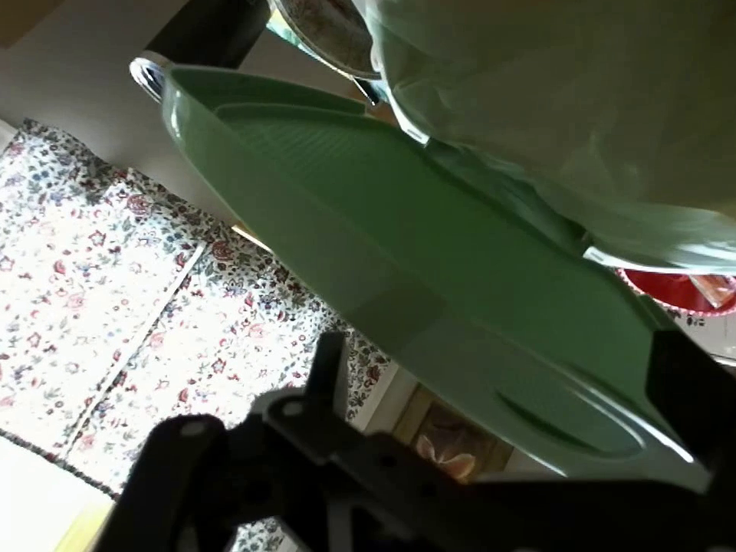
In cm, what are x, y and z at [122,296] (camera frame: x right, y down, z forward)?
(-62.6, 5.2, 147.0)

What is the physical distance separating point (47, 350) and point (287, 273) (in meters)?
0.613

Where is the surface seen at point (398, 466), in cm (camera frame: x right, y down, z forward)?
(0.5, 3.0, 8.9)

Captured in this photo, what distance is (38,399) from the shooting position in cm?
141.1

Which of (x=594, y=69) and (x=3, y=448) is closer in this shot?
(x=594, y=69)

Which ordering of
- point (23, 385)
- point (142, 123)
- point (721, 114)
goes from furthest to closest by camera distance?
1. point (142, 123)
2. point (23, 385)
3. point (721, 114)

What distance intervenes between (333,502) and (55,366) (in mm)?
1544

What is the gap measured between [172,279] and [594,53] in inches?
53.54

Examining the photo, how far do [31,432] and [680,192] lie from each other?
5.061ft

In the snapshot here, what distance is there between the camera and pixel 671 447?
161mm

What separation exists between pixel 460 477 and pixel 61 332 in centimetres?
107.5

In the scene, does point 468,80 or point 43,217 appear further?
point 43,217

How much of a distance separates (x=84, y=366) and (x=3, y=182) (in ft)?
1.693

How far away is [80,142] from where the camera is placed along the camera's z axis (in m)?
1.522

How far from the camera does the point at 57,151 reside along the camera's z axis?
151.0 centimetres

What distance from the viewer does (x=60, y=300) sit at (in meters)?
1.451

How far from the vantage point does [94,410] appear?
1.419 metres

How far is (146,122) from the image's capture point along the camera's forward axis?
1.549 metres

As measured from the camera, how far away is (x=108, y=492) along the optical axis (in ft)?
4.571

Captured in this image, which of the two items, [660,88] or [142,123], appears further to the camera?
[142,123]

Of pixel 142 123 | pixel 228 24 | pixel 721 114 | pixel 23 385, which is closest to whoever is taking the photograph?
pixel 721 114

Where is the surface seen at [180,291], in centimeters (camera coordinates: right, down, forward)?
(-48.6, 4.1, 149.0)

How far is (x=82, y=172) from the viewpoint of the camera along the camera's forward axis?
150.8 centimetres
